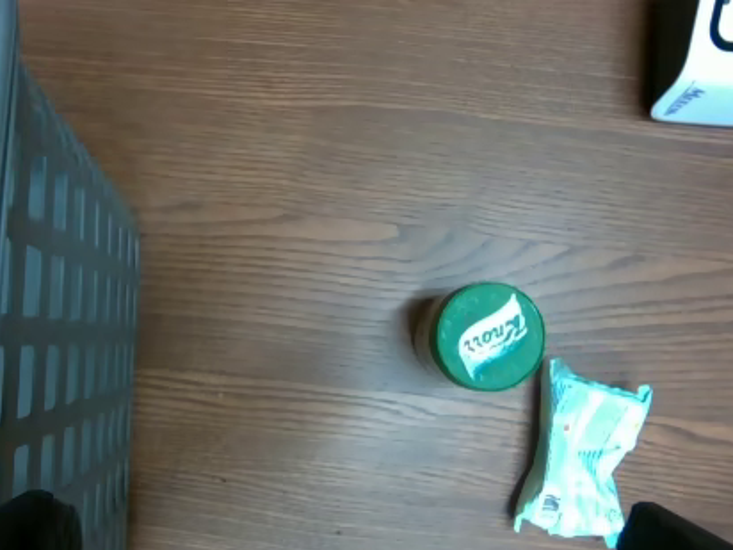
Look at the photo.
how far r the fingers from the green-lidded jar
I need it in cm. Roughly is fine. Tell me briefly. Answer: The gap from the gripper tips to the green-lidded jar is around 25cm.
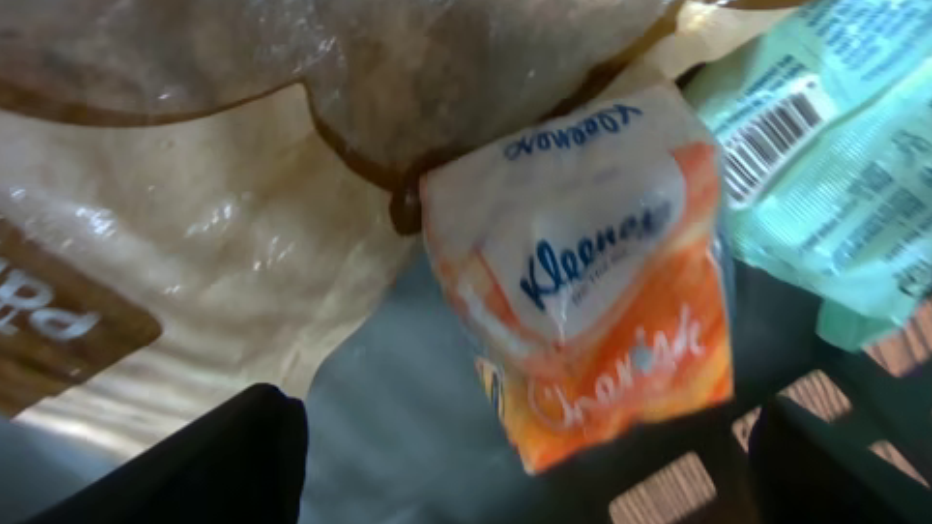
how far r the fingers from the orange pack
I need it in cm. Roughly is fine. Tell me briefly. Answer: The gap from the gripper tips to the orange pack is around 3cm.
